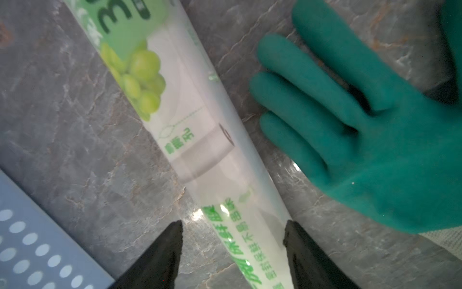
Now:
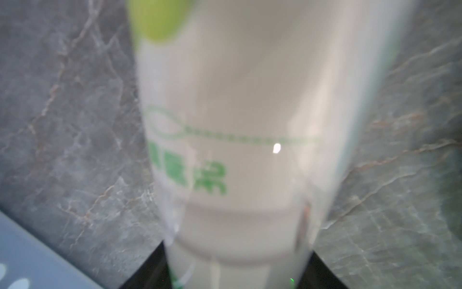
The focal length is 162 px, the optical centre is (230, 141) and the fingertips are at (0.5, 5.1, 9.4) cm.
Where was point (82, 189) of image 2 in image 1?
[75, 183]
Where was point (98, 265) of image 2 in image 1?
[92, 242]
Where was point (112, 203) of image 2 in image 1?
[91, 190]
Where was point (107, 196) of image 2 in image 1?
[87, 186]
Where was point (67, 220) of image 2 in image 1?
[70, 206]
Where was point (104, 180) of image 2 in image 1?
[84, 174]
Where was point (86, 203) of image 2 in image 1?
[78, 192]
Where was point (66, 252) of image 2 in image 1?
[73, 233]
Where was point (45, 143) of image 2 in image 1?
[55, 157]
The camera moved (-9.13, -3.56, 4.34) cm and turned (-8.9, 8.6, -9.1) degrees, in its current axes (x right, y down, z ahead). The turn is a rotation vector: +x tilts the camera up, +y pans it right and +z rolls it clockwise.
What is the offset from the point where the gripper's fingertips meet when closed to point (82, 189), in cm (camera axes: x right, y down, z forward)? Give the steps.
Match in image 1: (75, 183)
Lens distortion: small
With the camera's turn undone = (75, 183) rotated by (8.9, -8.6, 9.1) degrees = (20, 131)
Parallax in x = 20 - 82 = -62 px
Pixels from centre = 20 - 230 = -210 px
Depth = (focal length × move right - pixels from centre × move ahead) / parallax = (162 × (-9.13) - (-210) × 4.34) / (-62) = (-1479.06 - (-911.4)) / (-62) = -567.66 / (-62) = 9.2 cm
Right of the camera = (x - centre x) × depth / focal length = (82 - 230) × 9.2 / 162 = -8.4 cm
Down from the camera = (y - centre y) × depth / focal length = (189 - 141) × 9.2 / 162 = 2.7 cm
Offset = (right, down, depth) - fingertips = (-8.4, 2.7, 9.2) - (0.5, 5.1, 9.4) = (-8.9, -2.4, -0.2) cm
Would the fingertips close on that exact spot? no
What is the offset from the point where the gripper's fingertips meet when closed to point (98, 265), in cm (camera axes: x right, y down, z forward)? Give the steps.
Match in image 1: (92, 242)
Lens distortion: small
With the camera's turn undone = (92, 242) rotated by (8.9, -8.6, 9.1) degrees = (43, 197)
Parallax in y = 197 - 265 = -68 px
Pixels from centre = 197 - 141 = 56 px
Depth = (focal length × move down - pixels from centre × move ahead) / parallax = (162 × (-3.56) - 56 × 4.34) / (-68) = (-576.72 - 243.04) / (-68) = -819.76 / (-68) = 12.1 cm
Right of the camera ≈ -9.9 cm
Down from the camera ≈ 8.6 cm
Offset = (right, down, depth) - fingertips = (-9.9, 8.6, 12.1) - (0.5, 5.1, 9.4) = (-10.4, 3.5, 2.7) cm
Would the fingertips close on that exact spot? no
